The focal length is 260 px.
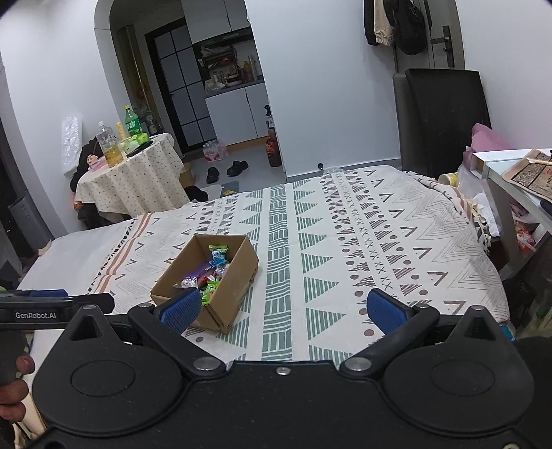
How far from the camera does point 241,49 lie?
2674 mm

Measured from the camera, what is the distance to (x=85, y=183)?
0.96m

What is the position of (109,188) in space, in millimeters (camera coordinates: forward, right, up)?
(1013, -826, 183)

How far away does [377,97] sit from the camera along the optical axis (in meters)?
1.55

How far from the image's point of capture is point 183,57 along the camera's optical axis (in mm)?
2691

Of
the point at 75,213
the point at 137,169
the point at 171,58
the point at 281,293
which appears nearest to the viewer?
the point at 281,293

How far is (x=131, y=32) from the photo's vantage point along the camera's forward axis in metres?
2.27

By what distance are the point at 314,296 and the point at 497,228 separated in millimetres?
538

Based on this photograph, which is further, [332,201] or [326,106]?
[326,106]

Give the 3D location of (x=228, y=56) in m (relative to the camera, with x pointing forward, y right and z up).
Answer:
(2.685, -0.682, 2.158)

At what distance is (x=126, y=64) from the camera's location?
2475mm

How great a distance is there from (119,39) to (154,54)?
1.960ft

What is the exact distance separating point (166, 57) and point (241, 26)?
1.19m

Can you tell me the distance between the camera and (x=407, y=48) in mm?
1016

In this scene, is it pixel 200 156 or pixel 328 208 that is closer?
pixel 328 208

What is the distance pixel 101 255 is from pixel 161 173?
51.4cm

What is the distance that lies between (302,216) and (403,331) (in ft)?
2.25

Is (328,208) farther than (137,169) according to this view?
No

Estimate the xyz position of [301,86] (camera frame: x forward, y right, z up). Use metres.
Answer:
(1.528, 0.125, 0.932)

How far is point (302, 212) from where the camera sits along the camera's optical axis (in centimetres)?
76.6

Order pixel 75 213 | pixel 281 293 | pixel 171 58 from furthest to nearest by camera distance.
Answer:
pixel 171 58 → pixel 75 213 → pixel 281 293

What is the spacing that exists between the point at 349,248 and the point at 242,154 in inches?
94.93

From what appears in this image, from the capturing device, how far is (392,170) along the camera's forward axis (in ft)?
2.67
